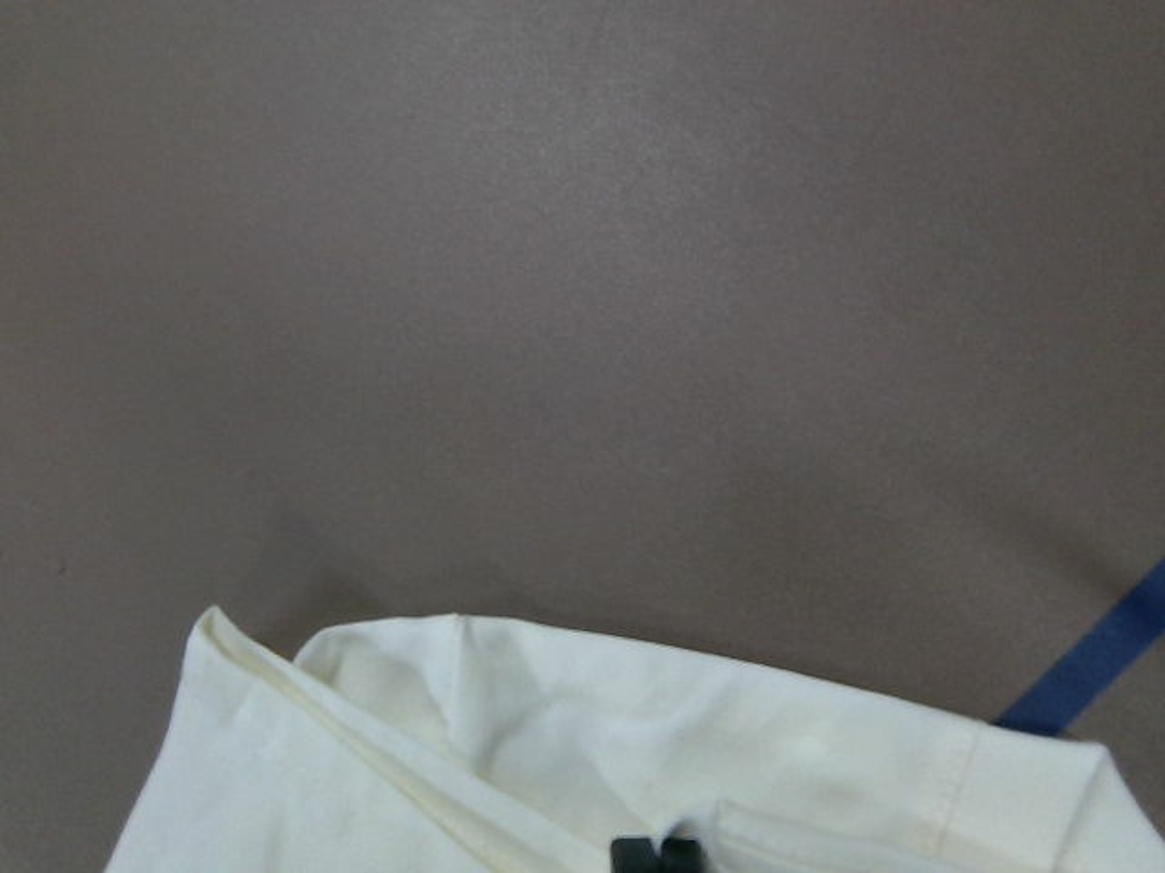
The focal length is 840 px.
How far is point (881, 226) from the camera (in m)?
0.191
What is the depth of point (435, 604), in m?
0.202
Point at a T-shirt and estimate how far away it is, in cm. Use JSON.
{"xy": [450, 744], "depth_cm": 19.1}
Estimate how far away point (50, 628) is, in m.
0.224
